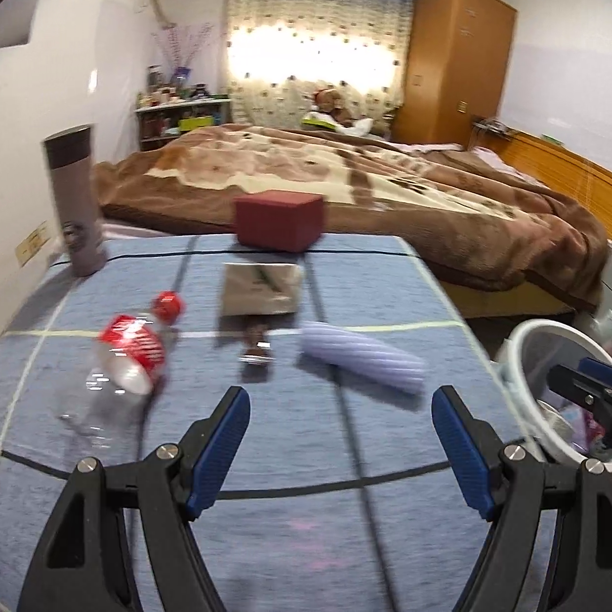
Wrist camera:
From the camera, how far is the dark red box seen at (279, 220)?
14.2 in

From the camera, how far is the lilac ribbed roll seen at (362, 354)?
9.7 in

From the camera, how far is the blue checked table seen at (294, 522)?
6.2 in

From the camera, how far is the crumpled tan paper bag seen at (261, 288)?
10.9 in

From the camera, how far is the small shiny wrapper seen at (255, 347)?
9.9 in

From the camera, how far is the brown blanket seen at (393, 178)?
37.9 in

